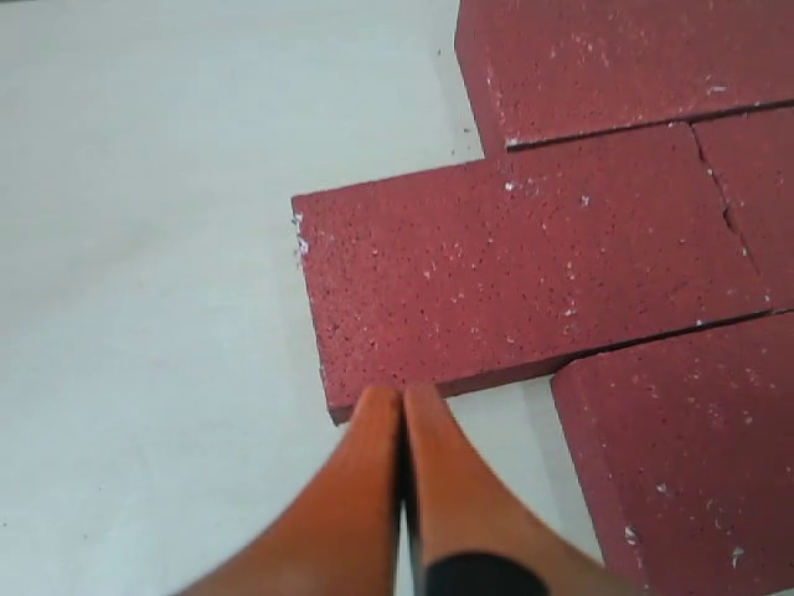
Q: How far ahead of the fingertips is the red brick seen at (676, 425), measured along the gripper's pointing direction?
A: 15.0cm forward.
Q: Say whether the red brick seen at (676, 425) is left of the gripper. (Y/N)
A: N
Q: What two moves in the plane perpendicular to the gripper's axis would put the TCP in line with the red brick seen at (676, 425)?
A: 13.3cm right and 10.2cm down.
